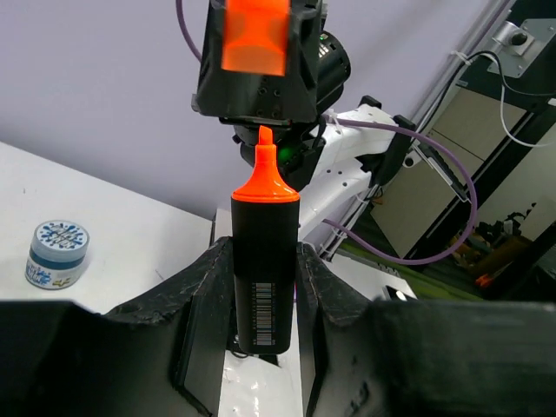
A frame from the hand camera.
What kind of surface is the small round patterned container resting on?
A plain white tabletop
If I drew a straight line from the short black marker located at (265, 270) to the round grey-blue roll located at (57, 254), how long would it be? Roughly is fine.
About 395 millimetres
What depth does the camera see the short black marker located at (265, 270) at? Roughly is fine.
About 140 millimetres
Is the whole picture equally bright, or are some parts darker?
Some parts are darker: the table and wall are bright, while the background on the right is dim.
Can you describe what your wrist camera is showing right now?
My black gripper fingers are holding a black and orange highlighter upright above a white surface. A small round container with a blue pattern on top sits to the left. Behind it are a pale wall, another piece of robotic equipment and a purple cable.
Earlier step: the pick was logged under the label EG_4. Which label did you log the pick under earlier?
The pick was logged under the label EG_4.
